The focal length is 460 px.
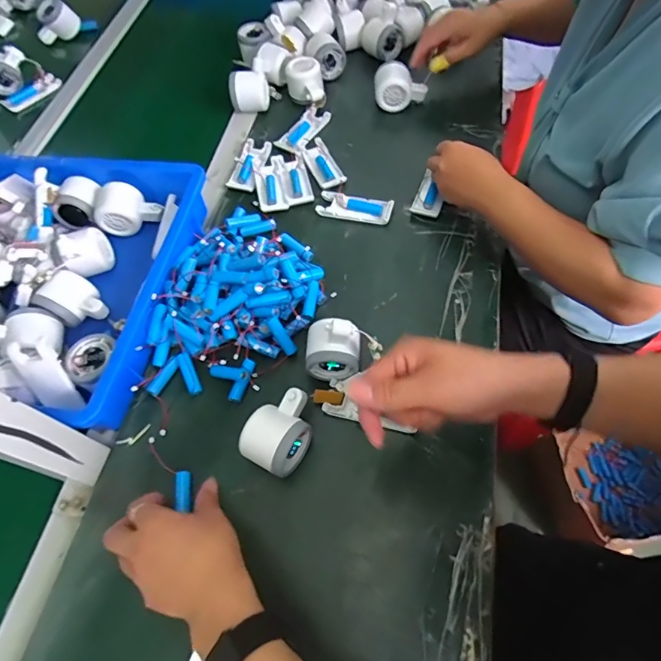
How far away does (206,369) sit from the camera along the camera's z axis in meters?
0.55

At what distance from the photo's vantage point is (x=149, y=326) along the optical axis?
0.54 meters

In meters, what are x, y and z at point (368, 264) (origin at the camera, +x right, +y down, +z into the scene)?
(0.052, -0.089, 0.622)

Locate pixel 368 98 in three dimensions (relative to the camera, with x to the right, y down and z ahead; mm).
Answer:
(67, -400, 794)

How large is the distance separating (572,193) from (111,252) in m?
0.61

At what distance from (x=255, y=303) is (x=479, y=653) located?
0.41m

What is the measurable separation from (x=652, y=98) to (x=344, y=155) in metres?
0.43

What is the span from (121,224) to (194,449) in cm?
34.7

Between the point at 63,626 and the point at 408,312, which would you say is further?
the point at 408,312

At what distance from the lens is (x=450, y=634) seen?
40.1 centimetres

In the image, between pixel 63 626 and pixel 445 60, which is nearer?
pixel 63 626

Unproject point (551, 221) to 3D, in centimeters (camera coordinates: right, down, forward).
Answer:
(25.6, -12.6, 51.8)

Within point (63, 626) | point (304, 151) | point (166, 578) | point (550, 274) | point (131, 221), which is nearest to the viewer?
point (166, 578)

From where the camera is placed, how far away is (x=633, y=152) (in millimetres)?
453

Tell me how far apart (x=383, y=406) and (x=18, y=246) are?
49.7 cm

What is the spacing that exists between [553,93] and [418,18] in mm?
346

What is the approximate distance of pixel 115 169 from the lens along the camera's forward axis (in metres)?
0.67

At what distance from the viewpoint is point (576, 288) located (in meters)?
0.51

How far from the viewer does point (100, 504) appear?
1.590 feet

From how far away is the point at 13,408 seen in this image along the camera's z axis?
384 mm

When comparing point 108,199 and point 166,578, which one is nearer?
point 166,578

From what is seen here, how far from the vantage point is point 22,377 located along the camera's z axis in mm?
500

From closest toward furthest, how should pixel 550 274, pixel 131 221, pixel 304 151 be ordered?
pixel 550 274
pixel 131 221
pixel 304 151
